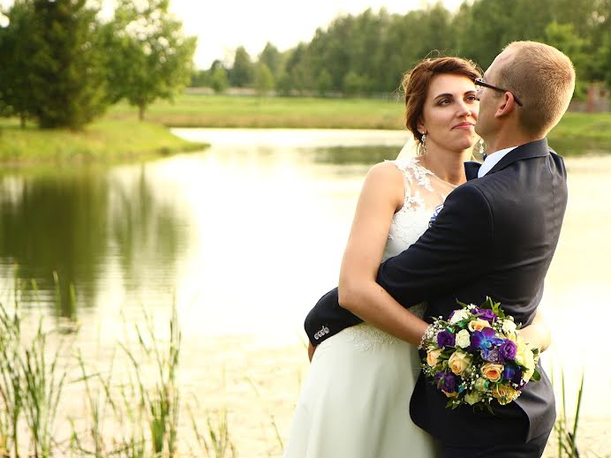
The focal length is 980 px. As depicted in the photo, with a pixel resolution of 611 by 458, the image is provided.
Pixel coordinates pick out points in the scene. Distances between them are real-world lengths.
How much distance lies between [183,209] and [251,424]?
1340 centimetres

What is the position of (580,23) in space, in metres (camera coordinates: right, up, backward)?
(19.26, 14.41, -68.57)

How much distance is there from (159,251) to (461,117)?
11.5 meters

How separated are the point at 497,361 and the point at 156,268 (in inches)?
411

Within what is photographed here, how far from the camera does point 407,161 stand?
8.78ft

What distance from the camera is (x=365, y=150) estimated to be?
3636 cm

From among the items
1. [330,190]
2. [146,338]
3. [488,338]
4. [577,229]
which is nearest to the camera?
[488,338]

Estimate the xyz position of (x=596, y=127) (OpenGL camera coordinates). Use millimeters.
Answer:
(13761, 4803, -46273)

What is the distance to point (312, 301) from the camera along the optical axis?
10316 millimetres

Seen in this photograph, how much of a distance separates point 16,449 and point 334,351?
2580mm

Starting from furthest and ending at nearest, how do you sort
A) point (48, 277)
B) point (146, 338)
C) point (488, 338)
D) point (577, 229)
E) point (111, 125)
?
point (111, 125)
point (577, 229)
point (48, 277)
point (146, 338)
point (488, 338)

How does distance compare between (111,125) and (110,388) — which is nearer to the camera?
(110,388)

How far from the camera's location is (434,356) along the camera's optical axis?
7.19 ft

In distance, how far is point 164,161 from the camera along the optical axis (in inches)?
1299

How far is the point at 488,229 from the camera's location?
83.3 inches

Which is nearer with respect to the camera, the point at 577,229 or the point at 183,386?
the point at 183,386

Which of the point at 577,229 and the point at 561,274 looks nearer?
the point at 561,274

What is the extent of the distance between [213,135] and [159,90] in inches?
143

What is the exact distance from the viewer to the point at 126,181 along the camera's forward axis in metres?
25.4

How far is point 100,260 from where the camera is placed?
13.0 meters

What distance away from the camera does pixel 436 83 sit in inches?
105

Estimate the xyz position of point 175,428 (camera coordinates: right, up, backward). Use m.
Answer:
(-0.59, -0.90, -4.42)

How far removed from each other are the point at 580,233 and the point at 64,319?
9.50 m
